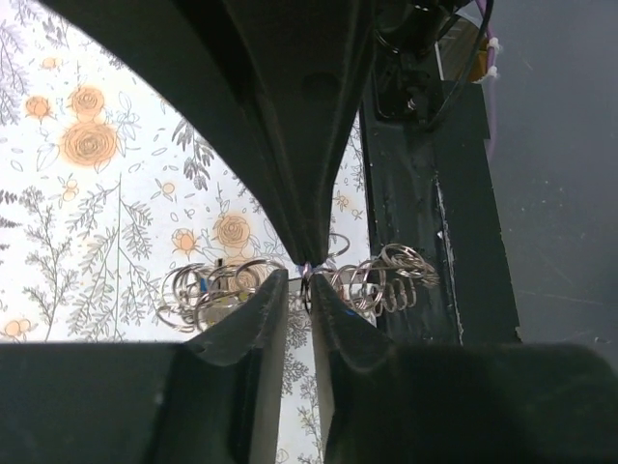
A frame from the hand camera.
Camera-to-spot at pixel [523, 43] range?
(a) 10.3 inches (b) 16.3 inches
b

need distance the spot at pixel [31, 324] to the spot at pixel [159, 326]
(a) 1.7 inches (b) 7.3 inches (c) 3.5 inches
c

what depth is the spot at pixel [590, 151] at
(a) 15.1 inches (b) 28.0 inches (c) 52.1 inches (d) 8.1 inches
a

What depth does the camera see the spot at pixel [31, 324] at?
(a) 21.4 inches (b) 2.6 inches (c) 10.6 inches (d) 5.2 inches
c

